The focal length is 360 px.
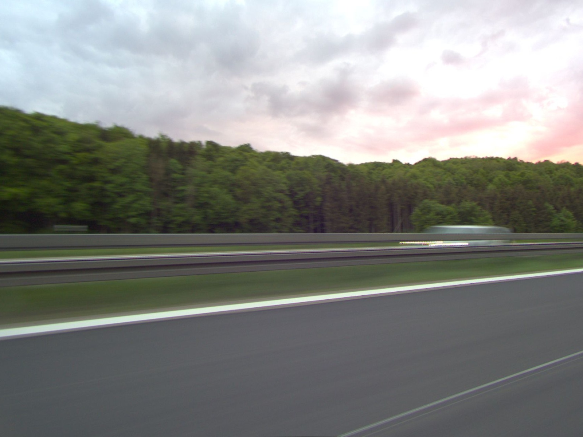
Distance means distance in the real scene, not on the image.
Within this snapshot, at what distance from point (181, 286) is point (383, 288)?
14.2 ft

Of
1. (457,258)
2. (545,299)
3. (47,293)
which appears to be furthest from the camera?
(457,258)

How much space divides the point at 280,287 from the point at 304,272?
2.33 feet

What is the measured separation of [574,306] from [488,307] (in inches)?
68.0

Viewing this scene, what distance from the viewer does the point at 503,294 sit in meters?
7.56

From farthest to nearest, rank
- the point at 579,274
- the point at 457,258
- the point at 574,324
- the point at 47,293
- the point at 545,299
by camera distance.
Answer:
the point at 579,274, the point at 457,258, the point at 545,299, the point at 47,293, the point at 574,324

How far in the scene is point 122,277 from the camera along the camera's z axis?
6051 mm

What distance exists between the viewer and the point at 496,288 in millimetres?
8280

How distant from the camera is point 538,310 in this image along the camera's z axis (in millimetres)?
6474

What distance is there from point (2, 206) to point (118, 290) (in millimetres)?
97497

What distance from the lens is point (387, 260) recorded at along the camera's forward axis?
882 centimetres

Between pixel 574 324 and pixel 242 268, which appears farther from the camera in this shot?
pixel 242 268

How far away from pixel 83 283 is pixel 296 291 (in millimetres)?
3892

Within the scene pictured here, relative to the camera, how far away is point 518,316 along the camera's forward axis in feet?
19.2

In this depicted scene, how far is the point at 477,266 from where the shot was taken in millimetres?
11391

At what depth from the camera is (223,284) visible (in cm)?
769

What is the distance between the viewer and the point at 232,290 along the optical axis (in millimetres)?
7180

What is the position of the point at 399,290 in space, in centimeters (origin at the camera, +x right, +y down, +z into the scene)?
(241, 152, 785)

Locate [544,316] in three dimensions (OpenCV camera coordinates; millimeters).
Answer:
(4233, 1579, 5792)

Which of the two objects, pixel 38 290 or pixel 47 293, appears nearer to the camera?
pixel 38 290

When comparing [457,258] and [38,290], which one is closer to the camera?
[38,290]

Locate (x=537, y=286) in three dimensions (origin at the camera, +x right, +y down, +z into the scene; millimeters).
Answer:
(6320, 1672, 8895)

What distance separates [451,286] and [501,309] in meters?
2.10
